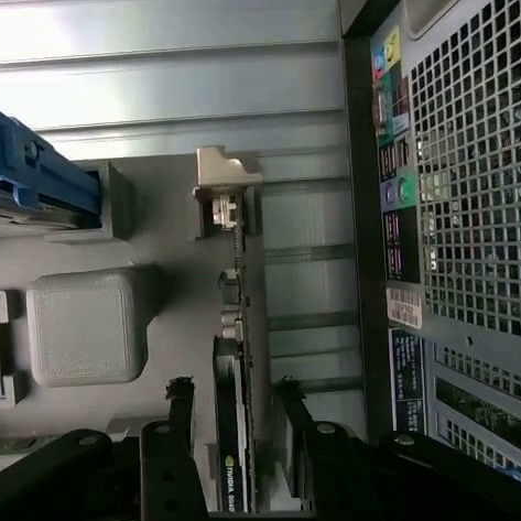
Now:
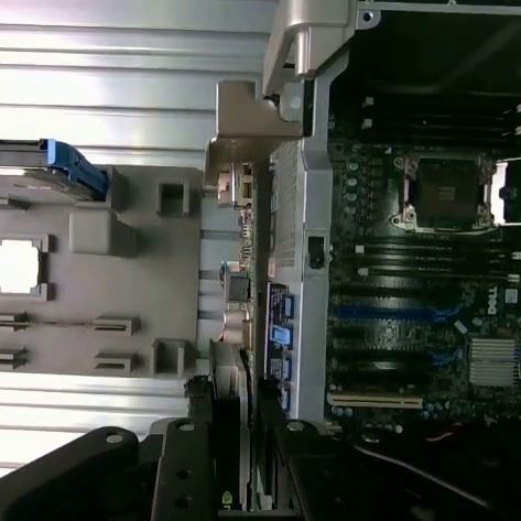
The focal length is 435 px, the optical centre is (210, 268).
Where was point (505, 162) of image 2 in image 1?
out of view
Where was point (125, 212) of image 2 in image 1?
[135, 238]
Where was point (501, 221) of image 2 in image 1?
out of view
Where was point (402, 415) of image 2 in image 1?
out of view
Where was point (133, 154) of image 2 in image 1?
[137, 137]
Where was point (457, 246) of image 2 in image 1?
out of view
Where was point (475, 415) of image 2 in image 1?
out of view
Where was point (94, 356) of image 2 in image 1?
hidden
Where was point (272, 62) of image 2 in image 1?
out of view
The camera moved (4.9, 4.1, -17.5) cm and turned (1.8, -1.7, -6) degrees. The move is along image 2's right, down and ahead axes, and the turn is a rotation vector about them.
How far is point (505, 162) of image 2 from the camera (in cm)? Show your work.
Match in image 1: out of view, so can't triangulate
Depth ≈ 39.4 cm
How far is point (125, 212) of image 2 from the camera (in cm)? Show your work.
Match in image 1: (135, 238)
Lens distortion: small
Corrected for the turn = (135, 238) rotated by (-1.8, 1.7, 6) degrees = (151, 245)
Shift in y = 245 - 212 = 33 px
Pixels from centre = 245 - 268 = -23 px
Depth = (focal length · move down - pixels from centre · move ahead) / shift = (435 · 4.1 - (-23) · (-17.5)) / 33 = (1783.5 - 402.5) / 33 = 1381 / 33 = 41.8 cm
